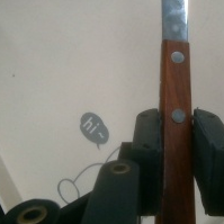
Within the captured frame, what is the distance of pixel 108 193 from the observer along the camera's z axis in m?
0.059

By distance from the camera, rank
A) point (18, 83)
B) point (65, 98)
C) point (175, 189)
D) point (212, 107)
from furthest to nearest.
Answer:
point (18, 83) → point (65, 98) → point (212, 107) → point (175, 189)

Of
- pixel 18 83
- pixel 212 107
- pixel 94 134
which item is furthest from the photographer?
pixel 18 83

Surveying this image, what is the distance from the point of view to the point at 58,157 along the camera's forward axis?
7.94 inches

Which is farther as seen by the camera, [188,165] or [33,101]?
[33,101]

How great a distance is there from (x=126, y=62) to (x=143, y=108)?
0.046 m

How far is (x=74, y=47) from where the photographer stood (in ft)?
0.777

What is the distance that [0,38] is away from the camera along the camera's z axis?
0.274m

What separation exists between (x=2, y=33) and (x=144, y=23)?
0.152 m

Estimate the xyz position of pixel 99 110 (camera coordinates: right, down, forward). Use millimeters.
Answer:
(-9, -1, 204)

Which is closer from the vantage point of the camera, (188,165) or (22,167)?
(188,165)

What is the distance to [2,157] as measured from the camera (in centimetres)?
22.0

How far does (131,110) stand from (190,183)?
11.8 centimetres

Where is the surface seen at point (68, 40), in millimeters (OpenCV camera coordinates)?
(-40, -68, 243)

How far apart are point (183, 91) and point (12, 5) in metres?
0.265

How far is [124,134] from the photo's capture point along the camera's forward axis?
189mm

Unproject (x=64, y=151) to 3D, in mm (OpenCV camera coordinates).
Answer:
(-36, 31, 202)

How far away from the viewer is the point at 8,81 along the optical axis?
24.9 centimetres

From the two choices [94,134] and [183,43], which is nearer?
[183,43]

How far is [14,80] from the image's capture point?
247 millimetres

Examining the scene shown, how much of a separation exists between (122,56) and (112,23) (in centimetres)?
4.0

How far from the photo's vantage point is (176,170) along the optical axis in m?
0.082
